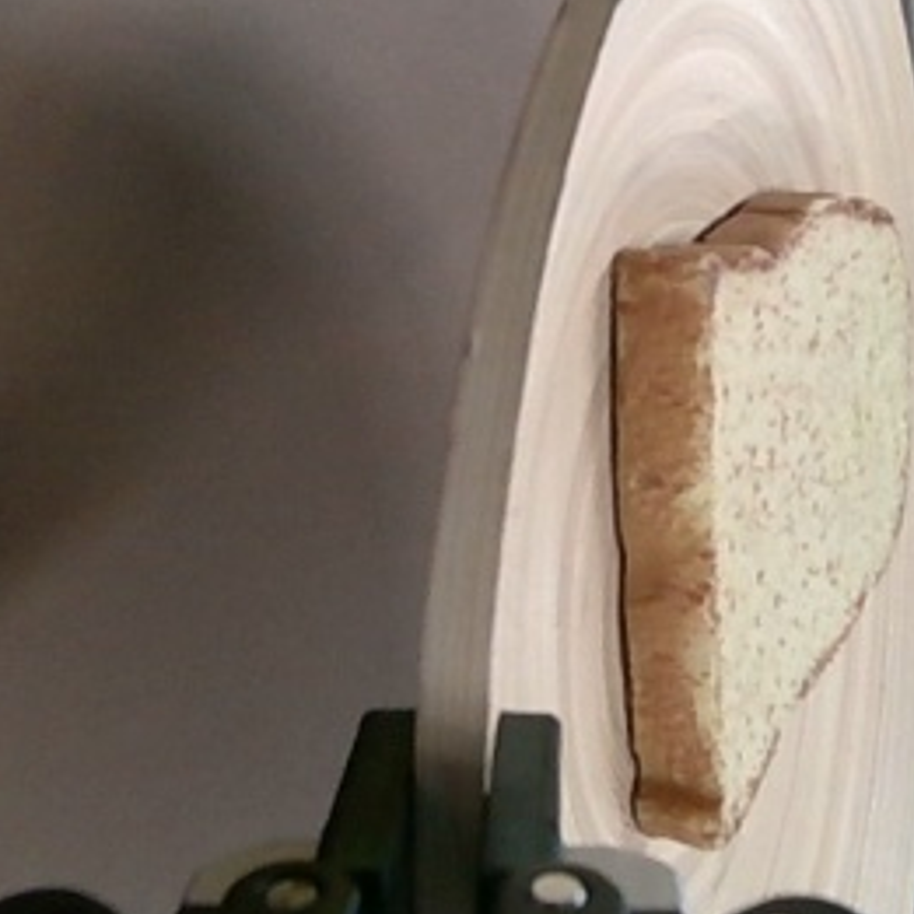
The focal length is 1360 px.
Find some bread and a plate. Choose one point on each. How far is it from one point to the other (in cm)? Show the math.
Bread: pixel (779, 457), depth ≈ 24.6 cm
Plate: pixel (705, 68), depth ≈ 24.6 cm
Gap in the image plane ≈ 7.2 cm
Depth gap = 24.6 - 24.6 = 0.0 cm
Straight-line distance = √(gap in the image plane² + depth gap²) = √(7.2² + 0.0²) = 7.2 cm
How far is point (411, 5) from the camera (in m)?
0.383
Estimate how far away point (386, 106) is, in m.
0.374
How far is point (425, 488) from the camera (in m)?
0.396
